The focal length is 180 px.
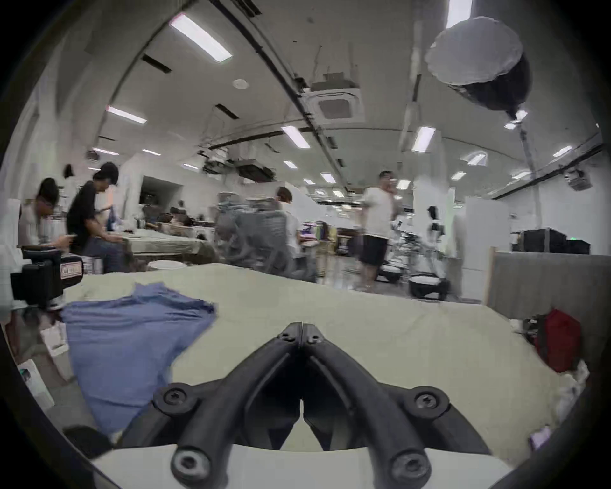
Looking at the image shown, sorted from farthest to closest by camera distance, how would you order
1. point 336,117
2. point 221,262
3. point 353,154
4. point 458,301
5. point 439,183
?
point 353,154
point 439,183
point 336,117
point 458,301
point 221,262

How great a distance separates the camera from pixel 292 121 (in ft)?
17.561

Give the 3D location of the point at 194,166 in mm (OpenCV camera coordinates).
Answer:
(-4847, -3429, 6454)

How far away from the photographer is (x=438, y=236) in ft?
7.799

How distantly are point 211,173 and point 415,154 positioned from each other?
8.272m

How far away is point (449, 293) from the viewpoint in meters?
2.573

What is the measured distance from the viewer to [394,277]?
11.102 ft

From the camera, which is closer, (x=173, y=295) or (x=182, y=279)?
(x=173, y=295)

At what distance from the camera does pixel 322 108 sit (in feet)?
9.226

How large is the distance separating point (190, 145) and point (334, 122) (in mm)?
6634

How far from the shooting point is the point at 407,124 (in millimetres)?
3675

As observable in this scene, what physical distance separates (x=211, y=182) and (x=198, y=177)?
2.305ft

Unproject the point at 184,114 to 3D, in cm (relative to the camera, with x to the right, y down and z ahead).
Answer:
(-455.7, -491.1, 461.4)

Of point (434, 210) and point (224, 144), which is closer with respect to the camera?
point (434, 210)

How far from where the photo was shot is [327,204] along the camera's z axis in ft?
27.131

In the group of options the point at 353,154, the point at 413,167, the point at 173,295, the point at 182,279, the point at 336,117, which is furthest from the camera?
the point at 353,154

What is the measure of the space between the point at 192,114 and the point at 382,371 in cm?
814.4

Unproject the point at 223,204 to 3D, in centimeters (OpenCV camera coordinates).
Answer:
(-82.1, -39.8, 166.1)

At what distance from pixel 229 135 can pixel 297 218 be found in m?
7.287

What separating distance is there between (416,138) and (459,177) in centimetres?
396.1

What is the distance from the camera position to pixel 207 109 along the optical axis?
4.720 metres

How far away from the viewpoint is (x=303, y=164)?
26.476 ft

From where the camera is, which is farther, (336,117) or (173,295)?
(336,117)
